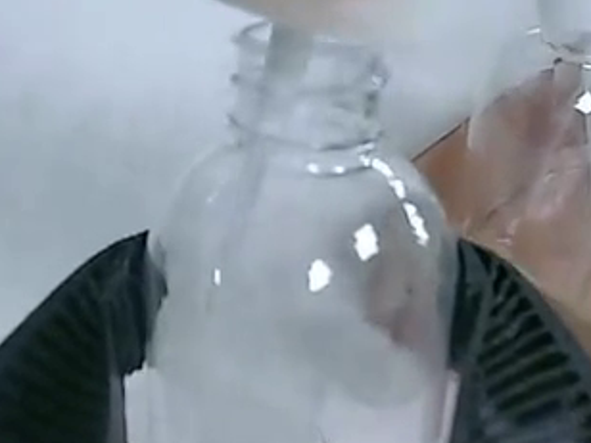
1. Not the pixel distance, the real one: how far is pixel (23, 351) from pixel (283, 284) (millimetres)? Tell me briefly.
The distance separating pixel (23, 351) and pixel (283, 284) is roughly 34 millimetres.
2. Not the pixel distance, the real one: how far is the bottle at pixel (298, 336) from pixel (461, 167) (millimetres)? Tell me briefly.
The distance separating the bottle at pixel (298, 336) and pixel (461, 167) is roughly 116 millimetres.
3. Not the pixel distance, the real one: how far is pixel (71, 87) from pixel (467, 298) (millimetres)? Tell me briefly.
The distance separating pixel (71, 87) and pixel (467, 298) is roughly 240 millimetres.
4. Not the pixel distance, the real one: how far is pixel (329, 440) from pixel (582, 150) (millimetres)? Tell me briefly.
The distance separating pixel (329, 440) and pixel (582, 150) is roughly 96 millimetres.
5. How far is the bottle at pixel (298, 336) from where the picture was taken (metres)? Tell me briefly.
Along the camera's viewing axis, the bottle at pixel (298, 336) is 0.121 metres out.
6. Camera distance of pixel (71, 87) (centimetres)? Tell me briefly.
Measured from the camera, pixel (71, 87) is 32.6 centimetres away.
